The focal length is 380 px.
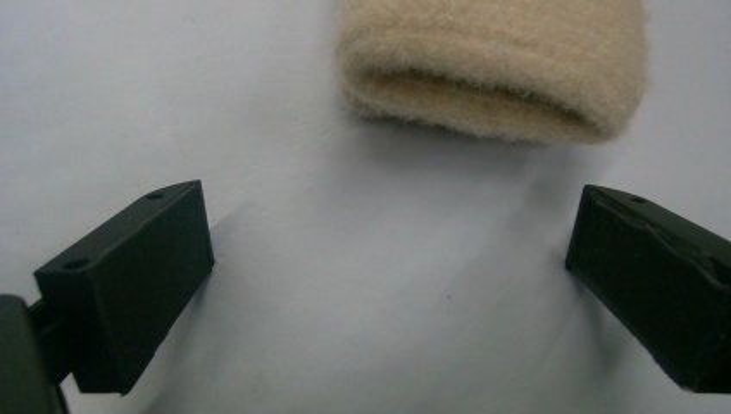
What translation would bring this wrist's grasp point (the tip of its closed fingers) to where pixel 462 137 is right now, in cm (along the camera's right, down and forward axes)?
(2.0, -2.3, 0.3)

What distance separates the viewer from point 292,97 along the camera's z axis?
11.9cm

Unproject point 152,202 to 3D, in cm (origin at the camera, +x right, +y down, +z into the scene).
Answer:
(-4.2, -0.1, 7.3)

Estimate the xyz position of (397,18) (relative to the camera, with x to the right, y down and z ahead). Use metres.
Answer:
(0.007, -0.040, 0.078)

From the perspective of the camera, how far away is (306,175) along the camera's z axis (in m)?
0.108

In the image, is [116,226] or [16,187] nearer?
[116,226]

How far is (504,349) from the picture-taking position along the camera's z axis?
9.0cm

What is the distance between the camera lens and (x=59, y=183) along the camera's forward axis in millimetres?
104

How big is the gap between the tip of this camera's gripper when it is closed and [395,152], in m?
0.018

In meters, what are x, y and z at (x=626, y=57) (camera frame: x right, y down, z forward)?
(0.058, -0.033, 0.083)

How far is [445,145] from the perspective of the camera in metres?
0.113

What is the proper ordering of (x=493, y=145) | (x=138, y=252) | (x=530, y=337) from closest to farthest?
(x=138, y=252)
(x=530, y=337)
(x=493, y=145)

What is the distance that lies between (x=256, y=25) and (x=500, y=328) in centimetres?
12.5

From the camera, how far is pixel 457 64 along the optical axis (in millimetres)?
79

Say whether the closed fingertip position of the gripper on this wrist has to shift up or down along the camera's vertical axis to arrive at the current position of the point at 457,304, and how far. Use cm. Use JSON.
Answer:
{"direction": "down", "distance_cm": 2.2}

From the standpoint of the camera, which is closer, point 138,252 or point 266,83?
point 138,252

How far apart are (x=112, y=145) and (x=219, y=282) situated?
5.5cm

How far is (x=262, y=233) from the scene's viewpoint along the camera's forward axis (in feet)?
0.328

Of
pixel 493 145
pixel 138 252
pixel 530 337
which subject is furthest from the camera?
pixel 493 145

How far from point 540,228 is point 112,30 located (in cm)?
15.3

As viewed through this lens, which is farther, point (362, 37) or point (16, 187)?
point (16, 187)

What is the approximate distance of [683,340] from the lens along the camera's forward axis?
2.34 inches

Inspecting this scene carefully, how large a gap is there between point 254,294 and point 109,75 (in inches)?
3.50

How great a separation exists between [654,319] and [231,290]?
8.9 centimetres

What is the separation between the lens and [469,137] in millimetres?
115

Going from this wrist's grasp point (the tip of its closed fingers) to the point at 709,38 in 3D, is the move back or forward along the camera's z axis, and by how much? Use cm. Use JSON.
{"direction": "forward", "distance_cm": 2.4}

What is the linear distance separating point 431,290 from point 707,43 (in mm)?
139
